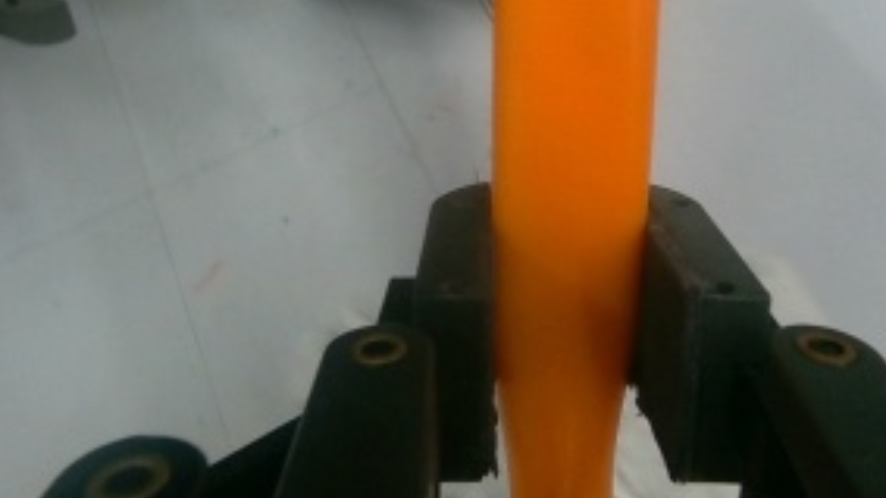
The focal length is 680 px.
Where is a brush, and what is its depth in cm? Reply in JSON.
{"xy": [574, 111], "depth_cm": 8.6}
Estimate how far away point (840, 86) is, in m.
0.235
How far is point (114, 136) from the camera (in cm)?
24.9
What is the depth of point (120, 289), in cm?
22.7
